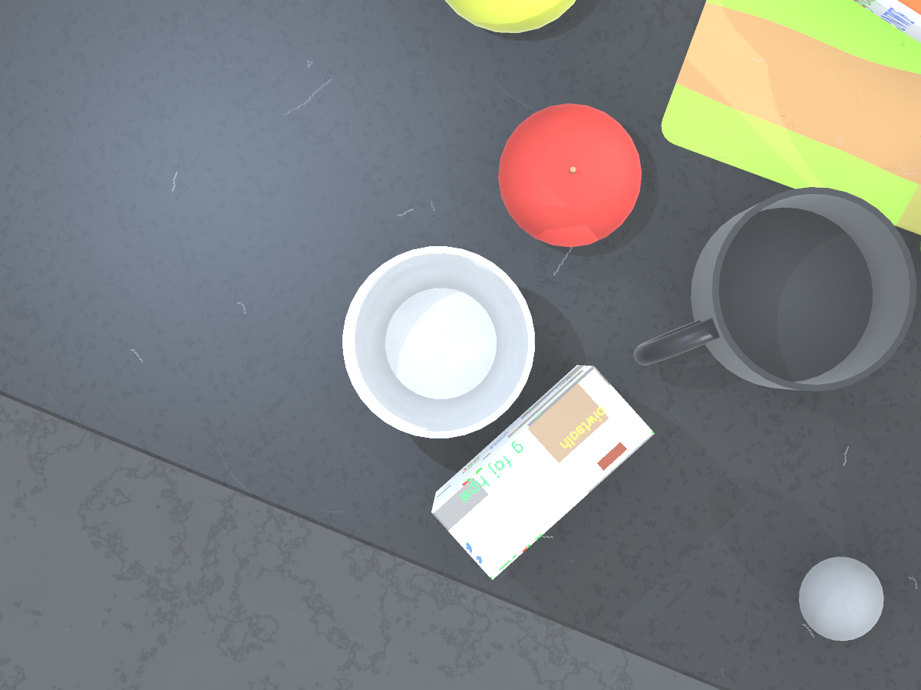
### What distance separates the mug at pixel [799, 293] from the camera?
1.31 m from the camera.

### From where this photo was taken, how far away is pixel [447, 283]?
About 1.30 m.

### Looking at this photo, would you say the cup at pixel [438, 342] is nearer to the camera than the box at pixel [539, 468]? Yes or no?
no

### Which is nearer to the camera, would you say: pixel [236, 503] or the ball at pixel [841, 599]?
Closer: the ball at pixel [841, 599]

